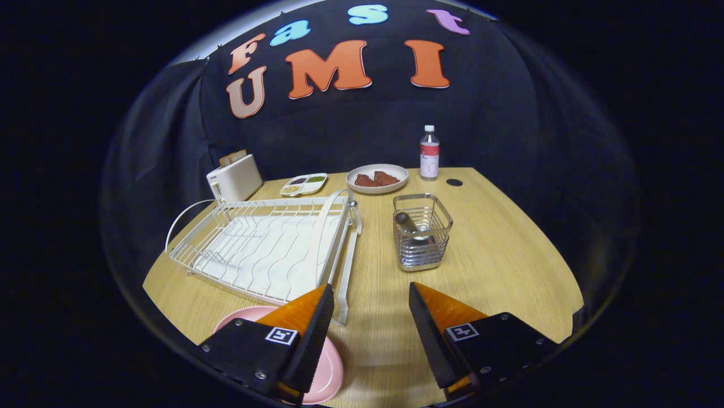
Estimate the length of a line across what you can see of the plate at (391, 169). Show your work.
True span: about 19.1 cm
Edges: (346, 179), (407, 179)
Span in the image = 407 - 346 = 61 px
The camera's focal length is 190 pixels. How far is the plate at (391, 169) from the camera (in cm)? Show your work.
Distance from the camera = focal length * true span / span in the image = 190 * 19.1 / 61 = 59.5 cm
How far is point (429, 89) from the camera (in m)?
0.506
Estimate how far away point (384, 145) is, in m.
0.661
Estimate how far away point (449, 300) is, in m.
0.102
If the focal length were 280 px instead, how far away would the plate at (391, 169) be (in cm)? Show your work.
Distance from the camera = focal length * true span / span in the image = 280 * 19.1 / 61 = 87.7 cm
